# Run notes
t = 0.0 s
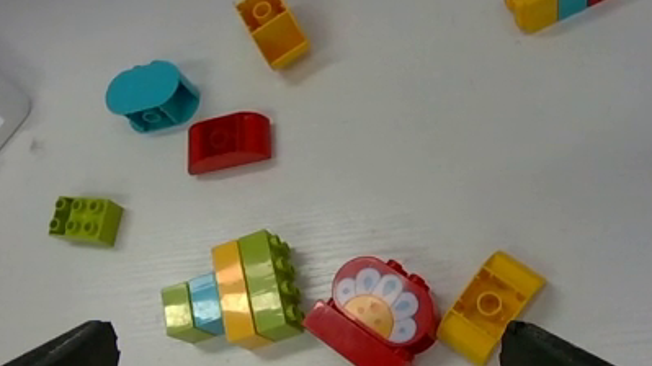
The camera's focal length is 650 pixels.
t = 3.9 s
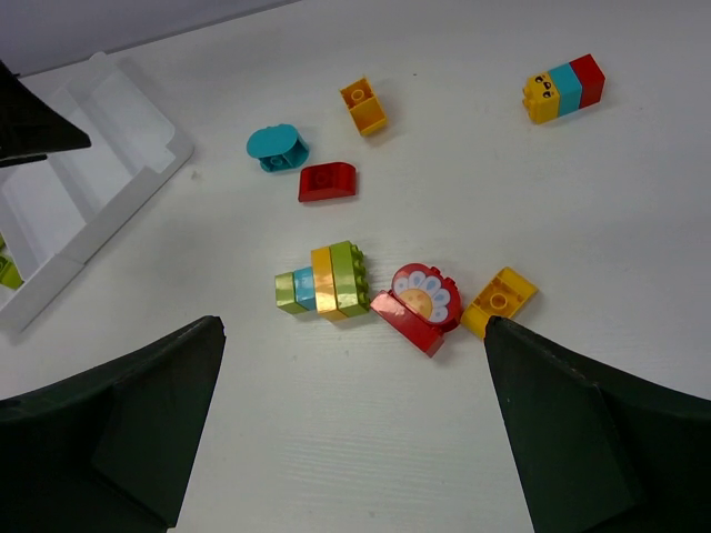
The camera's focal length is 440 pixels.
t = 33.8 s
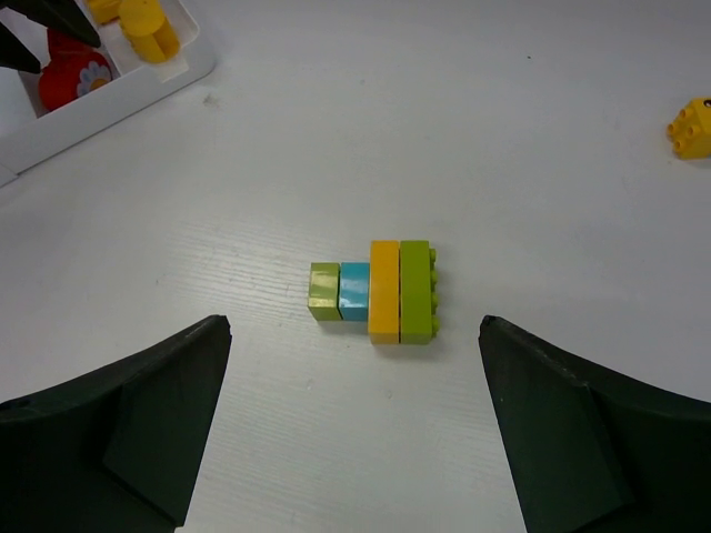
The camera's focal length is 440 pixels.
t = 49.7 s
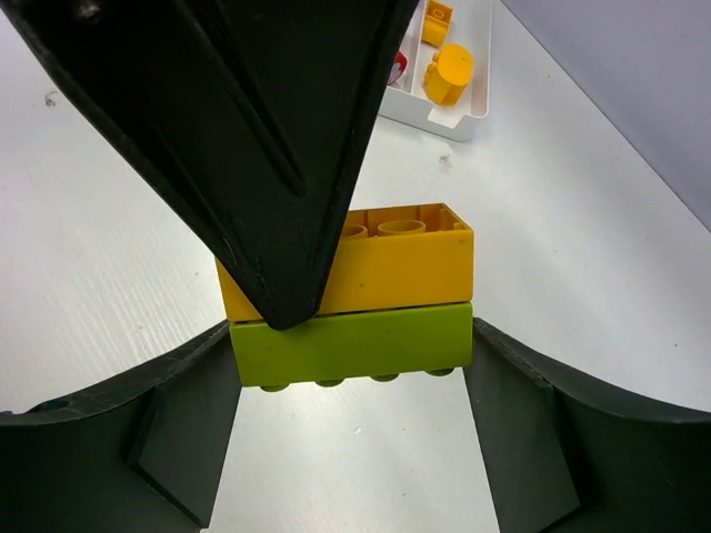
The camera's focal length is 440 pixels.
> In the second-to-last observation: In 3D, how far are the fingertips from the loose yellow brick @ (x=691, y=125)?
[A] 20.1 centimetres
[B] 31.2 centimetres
B
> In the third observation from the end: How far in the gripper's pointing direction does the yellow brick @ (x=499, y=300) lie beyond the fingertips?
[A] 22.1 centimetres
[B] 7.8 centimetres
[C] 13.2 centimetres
C
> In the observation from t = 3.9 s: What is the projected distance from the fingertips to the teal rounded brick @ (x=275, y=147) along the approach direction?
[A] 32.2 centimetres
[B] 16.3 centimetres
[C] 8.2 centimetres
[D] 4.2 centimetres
A
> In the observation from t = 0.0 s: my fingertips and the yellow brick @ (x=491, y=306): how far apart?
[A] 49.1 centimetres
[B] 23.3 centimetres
B
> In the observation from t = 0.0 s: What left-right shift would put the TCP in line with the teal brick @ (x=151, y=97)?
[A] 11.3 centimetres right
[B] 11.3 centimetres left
B
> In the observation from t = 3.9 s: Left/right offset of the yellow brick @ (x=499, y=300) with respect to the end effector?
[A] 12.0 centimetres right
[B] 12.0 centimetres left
A
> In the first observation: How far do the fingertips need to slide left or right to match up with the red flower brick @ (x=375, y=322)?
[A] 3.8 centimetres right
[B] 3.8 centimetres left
A
